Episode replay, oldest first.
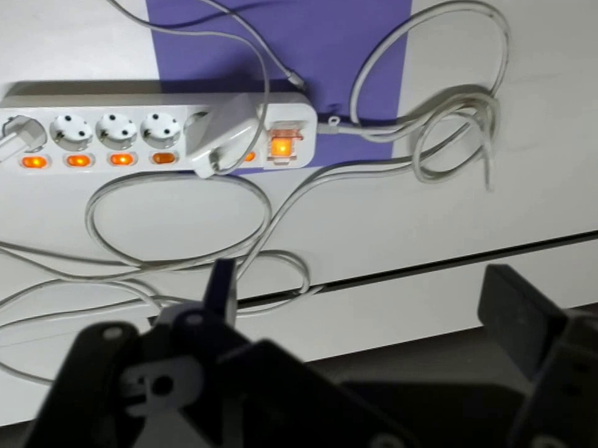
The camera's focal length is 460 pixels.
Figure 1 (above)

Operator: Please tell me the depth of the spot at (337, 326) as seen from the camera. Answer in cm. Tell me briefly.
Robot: 73.2 cm from the camera.
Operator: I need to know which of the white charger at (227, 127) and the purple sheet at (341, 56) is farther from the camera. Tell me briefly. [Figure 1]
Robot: The purple sheet lies farther out.
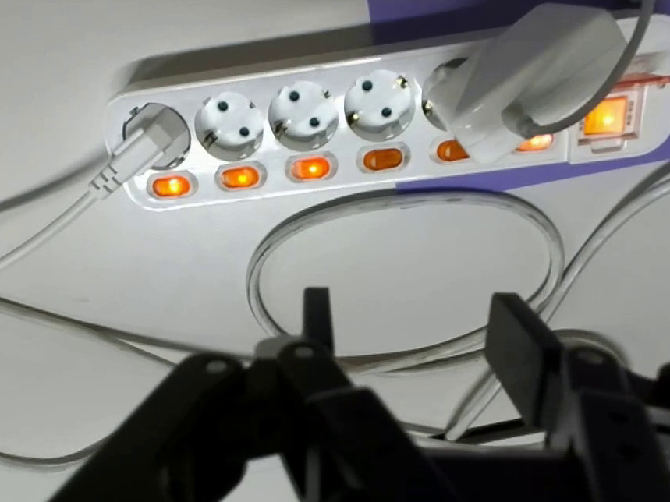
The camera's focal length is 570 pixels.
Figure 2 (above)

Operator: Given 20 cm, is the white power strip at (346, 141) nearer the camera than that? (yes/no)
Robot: No
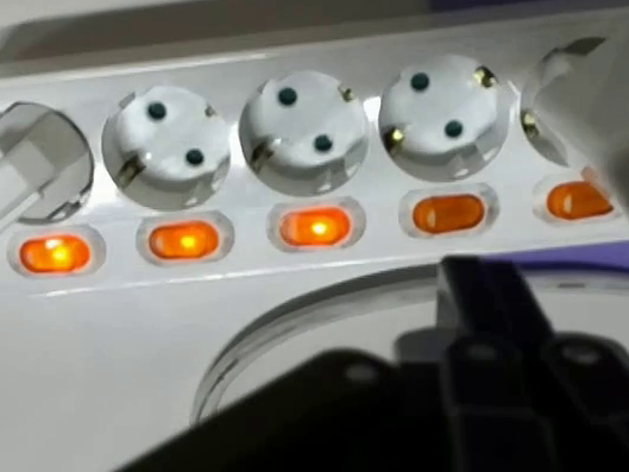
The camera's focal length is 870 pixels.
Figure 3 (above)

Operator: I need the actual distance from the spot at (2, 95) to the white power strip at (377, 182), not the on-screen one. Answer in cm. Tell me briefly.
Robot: About 11.5 cm apart.
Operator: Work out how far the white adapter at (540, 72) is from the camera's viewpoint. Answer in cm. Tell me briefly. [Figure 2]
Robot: That's 23.3 cm.
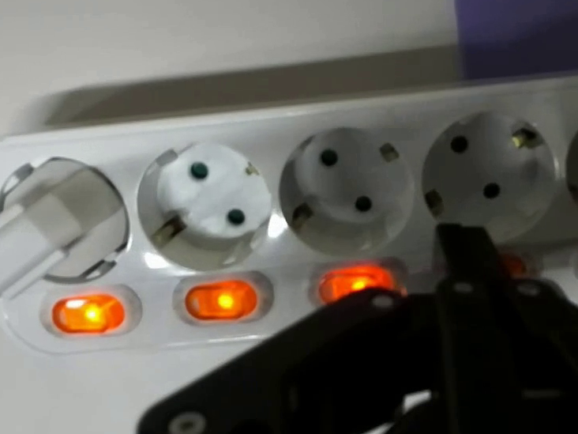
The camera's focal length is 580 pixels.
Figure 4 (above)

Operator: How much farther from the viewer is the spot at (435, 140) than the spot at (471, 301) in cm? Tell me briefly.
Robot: Approximately 4.4 cm.
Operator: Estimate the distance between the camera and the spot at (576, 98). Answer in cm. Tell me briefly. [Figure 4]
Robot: Roughly 15.5 cm from the viewpoint.
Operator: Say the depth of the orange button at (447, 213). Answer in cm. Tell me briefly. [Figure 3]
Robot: I'd estimate 27.3 cm.
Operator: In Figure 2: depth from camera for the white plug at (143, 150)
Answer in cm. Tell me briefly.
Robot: It's 30.3 cm away.
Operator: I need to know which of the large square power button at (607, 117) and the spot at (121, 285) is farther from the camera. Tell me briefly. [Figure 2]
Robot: The spot at (121, 285) is farther.
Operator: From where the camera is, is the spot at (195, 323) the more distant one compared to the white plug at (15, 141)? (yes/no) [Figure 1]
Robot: No
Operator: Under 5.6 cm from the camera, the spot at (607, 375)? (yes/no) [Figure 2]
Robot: No
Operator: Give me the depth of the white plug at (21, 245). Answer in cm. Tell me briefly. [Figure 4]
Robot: The camera is 16.2 cm from the white plug at (21, 245).
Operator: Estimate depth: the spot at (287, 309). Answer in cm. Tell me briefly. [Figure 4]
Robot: That's 18.5 cm.
